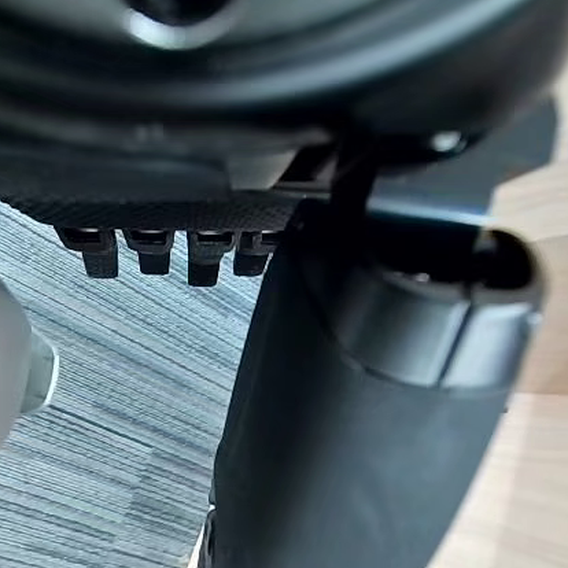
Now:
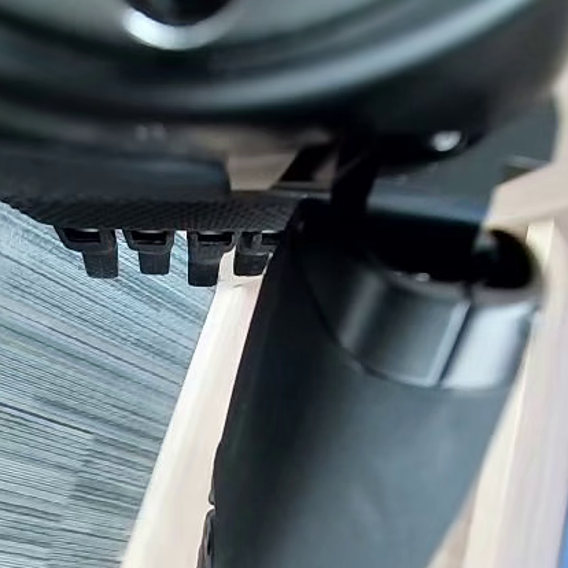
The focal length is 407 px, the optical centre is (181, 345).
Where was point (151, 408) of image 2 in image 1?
[214, 422]
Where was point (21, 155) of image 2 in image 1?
on the gripper
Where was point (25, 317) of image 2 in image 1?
[88, 318]
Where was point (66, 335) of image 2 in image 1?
[129, 339]
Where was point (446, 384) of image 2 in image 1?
on the gripper
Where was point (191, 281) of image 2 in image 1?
on the gripper
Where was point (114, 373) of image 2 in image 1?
[177, 383]
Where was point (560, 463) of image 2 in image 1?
out of view
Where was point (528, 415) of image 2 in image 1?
out of view
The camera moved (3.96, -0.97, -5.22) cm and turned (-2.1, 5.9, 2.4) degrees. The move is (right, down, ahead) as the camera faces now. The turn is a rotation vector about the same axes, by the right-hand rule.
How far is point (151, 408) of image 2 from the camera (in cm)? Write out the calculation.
Same point in image 1: (214, 422)
Lens distortion: small
Corrected for the turn = (214, 422) rotated by (2.1, -5.9, -2.4) degrees = (175, 406)
Shift in x = 175 - 151 = 24 px
Pixels from centre = 175 - 181 = -6 px
Depth = (focal length * move right - pixels from centre * move ahead) / shift = (407 * 3.96 - (-6) * (-5.22)) / 24 = (1611.72 - 31.32) / 24 = 1580.4 / 24 = 65.9 cm
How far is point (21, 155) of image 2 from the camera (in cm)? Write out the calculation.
Same point in image 1: it moves with the camera, so can't triangulate
Depth ~ 5.1 cm
